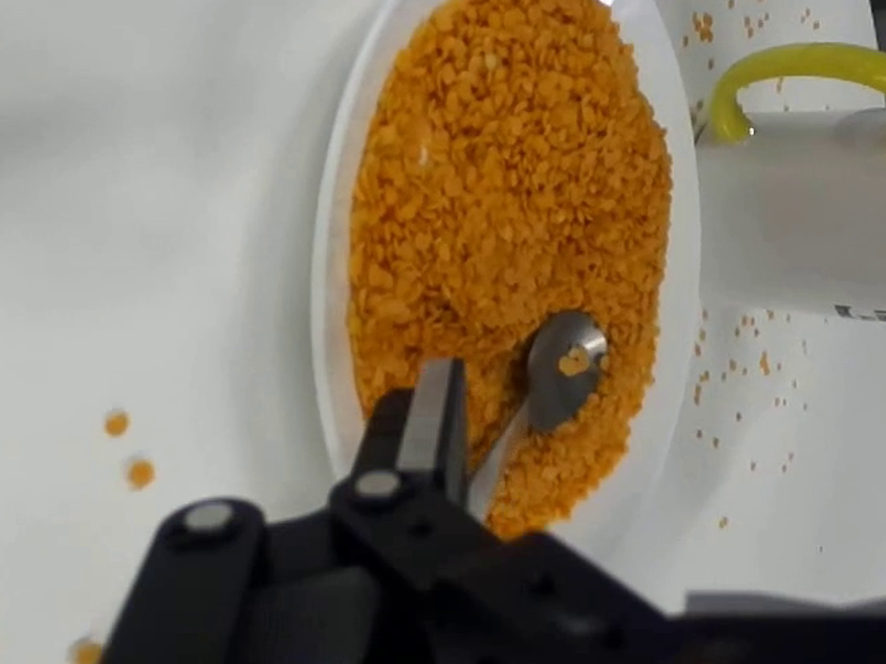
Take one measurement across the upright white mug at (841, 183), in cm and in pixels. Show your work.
Real size ≈ 9.8 cm
Endpoints: (828, 312), (855, 46)
Size in pixels = √((855 - 828)² + (312 - 46)²) = 267 px
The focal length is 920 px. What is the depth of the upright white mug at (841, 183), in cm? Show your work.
Depth = focal length × real size / size in pixels = 920 × 9.8 / 267 = 33.8 cm
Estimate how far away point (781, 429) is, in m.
0.488
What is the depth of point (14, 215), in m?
0.137
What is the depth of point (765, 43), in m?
0.427
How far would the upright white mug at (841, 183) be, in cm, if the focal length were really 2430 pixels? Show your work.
Depth = focal length × real size / size in pixels = 2430 × 9.8 / 267 = 89.2 cm
